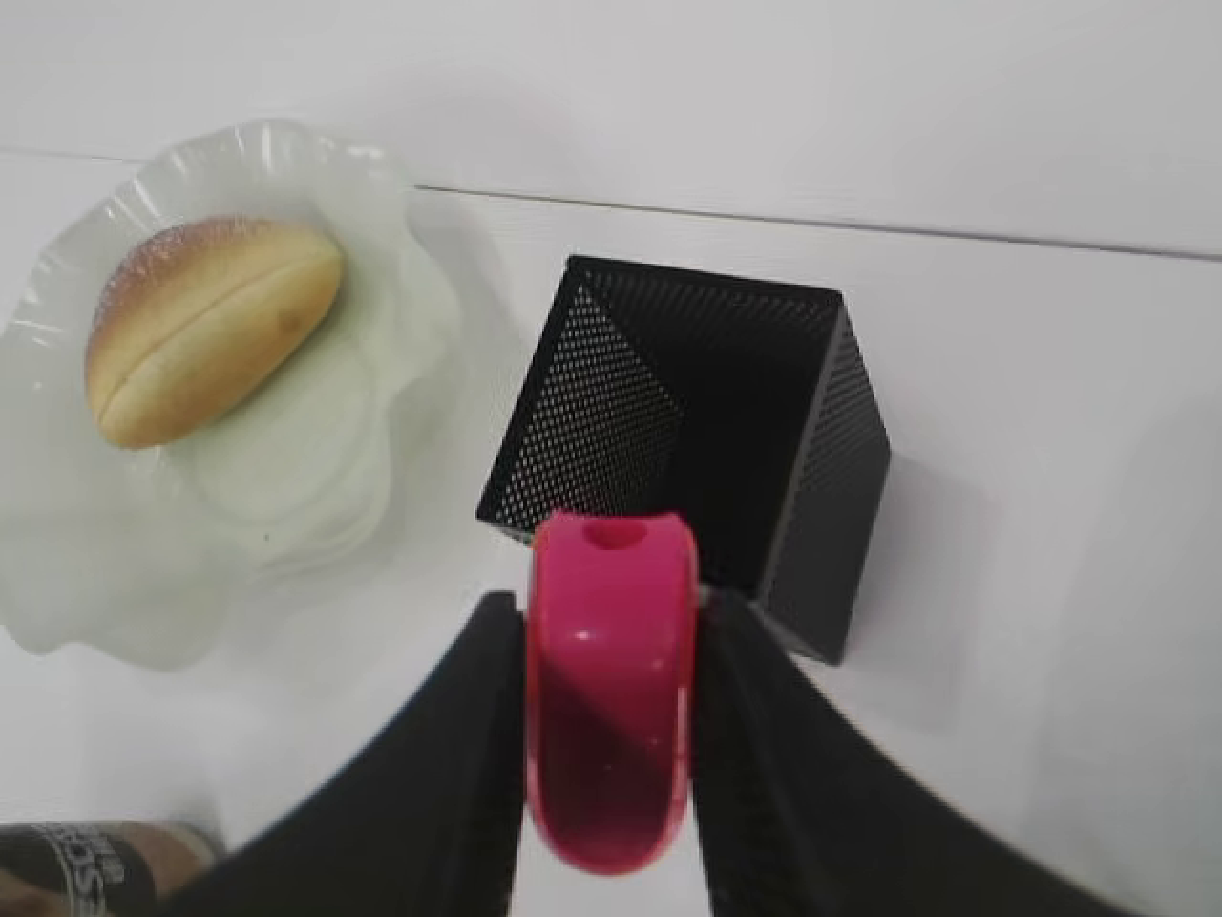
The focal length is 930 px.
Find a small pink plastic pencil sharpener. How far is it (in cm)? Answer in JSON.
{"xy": [608, 677], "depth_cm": 10.3}
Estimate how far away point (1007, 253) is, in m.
0.31
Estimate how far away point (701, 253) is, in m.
0.35
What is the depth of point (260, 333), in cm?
36.7
